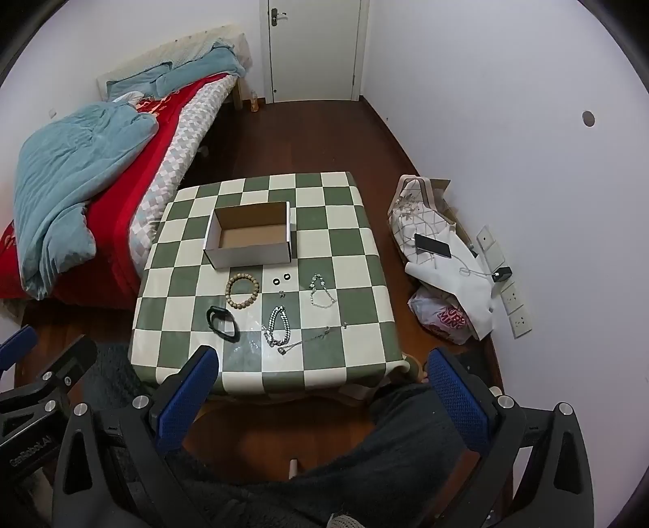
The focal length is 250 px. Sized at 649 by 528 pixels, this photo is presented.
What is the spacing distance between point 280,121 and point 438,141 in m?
1.312

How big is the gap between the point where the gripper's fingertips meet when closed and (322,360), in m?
0.319

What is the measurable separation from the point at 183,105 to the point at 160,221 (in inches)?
35.59

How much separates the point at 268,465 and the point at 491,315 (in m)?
0.903

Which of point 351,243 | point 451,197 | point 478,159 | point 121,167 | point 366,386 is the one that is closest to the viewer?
point 366,386

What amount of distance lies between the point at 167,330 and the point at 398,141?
1694 millimetres

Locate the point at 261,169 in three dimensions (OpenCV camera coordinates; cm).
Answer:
(-36.9, -64.4, 138.5)

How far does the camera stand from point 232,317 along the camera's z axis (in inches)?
17.79

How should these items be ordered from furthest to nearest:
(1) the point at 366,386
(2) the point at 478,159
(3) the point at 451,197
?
(3) the point at 451,197
(2) the point at 478,159
(1) the point at 366,386

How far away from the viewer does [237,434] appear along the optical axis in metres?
0.685

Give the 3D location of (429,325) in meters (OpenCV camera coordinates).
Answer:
(0.388, 0.182, 0.844)

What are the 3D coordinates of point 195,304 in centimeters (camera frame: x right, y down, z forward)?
(-26.3, 5.9, 46.9)

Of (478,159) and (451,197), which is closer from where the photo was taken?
(478,159)

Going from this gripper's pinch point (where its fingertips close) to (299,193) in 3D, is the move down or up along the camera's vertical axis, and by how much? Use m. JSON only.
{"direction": "up", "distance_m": 0.254}

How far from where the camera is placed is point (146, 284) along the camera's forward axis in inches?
19.08

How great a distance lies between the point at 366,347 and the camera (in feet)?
1.450

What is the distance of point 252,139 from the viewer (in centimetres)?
157.7

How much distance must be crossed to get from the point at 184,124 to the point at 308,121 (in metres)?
1.162

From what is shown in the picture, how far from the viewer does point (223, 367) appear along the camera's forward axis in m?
0.408

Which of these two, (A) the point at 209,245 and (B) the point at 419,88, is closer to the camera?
(A) the point at 209,245

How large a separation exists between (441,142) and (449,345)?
935mm

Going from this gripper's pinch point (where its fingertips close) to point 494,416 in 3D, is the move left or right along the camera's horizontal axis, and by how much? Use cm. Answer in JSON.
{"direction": "right", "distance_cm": 5.4}

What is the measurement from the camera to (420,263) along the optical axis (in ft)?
2.790

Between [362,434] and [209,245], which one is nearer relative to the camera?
[209,245]

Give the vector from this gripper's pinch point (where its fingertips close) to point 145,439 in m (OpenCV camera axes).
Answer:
(-0.052, 0.010, -0.083)

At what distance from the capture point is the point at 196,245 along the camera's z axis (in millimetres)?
545

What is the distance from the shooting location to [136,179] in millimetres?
625
